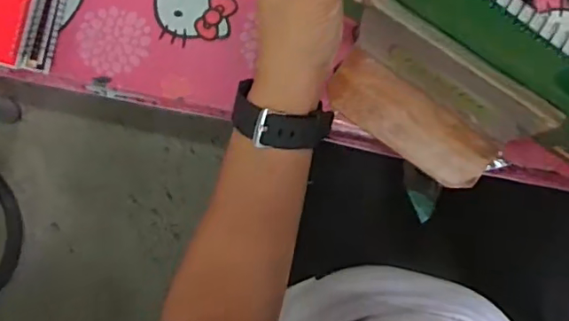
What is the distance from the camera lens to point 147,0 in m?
0.494

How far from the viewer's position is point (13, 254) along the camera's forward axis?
138.4 cm

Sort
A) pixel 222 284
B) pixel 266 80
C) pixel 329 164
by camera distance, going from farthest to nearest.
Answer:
1. pixel 329 164
2. pixel 222 284
3. pixel 266 80

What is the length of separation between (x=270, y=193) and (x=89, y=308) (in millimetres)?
1419

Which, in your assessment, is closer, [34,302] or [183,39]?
[183,39]

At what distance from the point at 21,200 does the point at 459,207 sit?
124.3 centimetres

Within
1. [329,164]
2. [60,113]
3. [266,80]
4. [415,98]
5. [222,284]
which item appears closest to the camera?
[266,80]

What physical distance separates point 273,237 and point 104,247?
134.0 centimetres

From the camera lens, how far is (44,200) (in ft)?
4.970

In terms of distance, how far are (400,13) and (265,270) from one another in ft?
0.631

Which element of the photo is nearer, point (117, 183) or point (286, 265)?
point (286, 265)

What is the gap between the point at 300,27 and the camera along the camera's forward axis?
0.308m

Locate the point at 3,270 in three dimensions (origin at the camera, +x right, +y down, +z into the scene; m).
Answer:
(-0.702, 0.274, 1.374)

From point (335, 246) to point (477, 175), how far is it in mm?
175

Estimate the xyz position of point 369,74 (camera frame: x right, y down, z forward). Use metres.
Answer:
(0.072, -0.073, 0.465)

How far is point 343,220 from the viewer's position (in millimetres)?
569

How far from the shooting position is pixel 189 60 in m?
0.489

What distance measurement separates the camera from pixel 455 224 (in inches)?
25.03

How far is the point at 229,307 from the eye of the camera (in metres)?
0.370

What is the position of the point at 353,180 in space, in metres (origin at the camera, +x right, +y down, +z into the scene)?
(0.071, 0.021, 0.568)

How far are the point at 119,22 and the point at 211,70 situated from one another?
9.7 centimetres

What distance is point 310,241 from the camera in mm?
557

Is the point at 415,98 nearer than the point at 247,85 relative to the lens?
No
